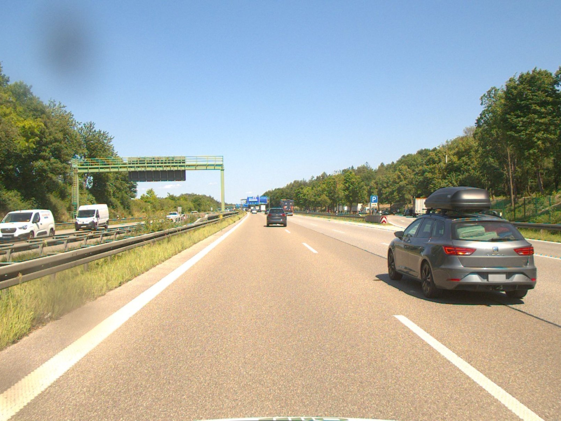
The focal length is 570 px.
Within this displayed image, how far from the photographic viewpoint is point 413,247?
11113mm

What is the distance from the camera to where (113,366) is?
18.8ft

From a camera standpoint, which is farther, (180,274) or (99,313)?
(180,274)

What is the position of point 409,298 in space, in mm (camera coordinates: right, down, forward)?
(2343, 1520, 10326)

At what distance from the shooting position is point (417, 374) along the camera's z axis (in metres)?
5.50

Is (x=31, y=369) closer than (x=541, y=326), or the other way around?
(x=31, y=369)

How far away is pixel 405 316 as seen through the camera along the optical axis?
8.61 meters

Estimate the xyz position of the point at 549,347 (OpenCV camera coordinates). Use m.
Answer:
(3.16, 1.54, 6.71)

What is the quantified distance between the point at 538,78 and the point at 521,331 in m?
50.2

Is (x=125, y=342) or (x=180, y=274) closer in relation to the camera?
(x=125, y=342)

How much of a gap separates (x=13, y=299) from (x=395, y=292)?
22.0 feet

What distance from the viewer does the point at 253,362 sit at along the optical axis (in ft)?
19.9

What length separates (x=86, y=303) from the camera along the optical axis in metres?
9.07

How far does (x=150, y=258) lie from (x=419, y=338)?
9.76 metres

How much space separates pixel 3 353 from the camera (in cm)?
598

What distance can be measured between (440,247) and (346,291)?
2497 mm

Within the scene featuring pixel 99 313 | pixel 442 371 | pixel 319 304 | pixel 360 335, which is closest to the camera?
pixel 442 371

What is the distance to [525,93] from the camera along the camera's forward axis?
170 feet

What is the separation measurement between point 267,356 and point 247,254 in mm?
13969

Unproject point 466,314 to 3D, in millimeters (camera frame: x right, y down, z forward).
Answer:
(2782, 1480, 8522)

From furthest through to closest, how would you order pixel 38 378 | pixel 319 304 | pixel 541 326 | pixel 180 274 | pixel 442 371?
pixel 180 274
pixel 319 304
pixel 541 326
pixel 442 371
pixel 38 378

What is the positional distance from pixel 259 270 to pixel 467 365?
951 centimetres

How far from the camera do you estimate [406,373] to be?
5601 millimetres
